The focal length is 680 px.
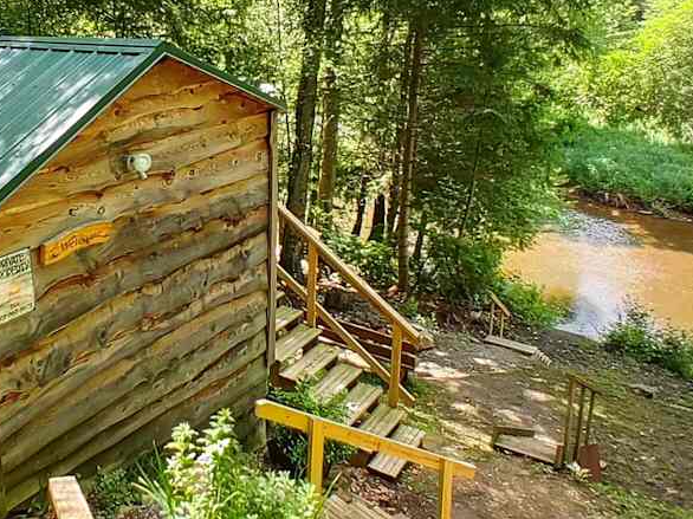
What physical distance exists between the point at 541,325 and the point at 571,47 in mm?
6476

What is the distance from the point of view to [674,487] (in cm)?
951

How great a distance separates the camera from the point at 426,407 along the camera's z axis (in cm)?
995

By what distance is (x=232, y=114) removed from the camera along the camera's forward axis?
6.27 metres

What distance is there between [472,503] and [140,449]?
3564mm

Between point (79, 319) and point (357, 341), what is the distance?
17.0 feet

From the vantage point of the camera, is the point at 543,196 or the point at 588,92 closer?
the point at 543,196

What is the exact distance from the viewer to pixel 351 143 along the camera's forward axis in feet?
49.8

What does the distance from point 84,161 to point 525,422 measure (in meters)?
7.61

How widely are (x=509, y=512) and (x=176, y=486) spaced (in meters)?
4.64

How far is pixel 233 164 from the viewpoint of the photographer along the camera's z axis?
6414 millimetres

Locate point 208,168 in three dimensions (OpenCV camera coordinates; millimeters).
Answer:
(-1292, -849, 6077)

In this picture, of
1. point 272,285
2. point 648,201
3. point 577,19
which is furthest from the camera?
point 648,201

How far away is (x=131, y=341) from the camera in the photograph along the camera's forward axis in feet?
18.3

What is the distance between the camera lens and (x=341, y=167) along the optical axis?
1556 cm

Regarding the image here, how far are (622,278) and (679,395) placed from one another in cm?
852

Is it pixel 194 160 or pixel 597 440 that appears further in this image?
pixel 597 440

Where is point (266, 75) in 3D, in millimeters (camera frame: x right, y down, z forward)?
(-1358, -3055, 10909)

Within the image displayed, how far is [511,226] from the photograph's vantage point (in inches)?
593

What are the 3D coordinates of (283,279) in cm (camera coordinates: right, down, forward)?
(-96, 25, 962)

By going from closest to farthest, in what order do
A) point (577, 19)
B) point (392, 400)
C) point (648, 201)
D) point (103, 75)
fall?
point (103, 75)
point (392, 400)
point (577, 19)
point (648, 201)

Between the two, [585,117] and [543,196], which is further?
[585,117]

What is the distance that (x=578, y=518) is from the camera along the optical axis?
312 inches
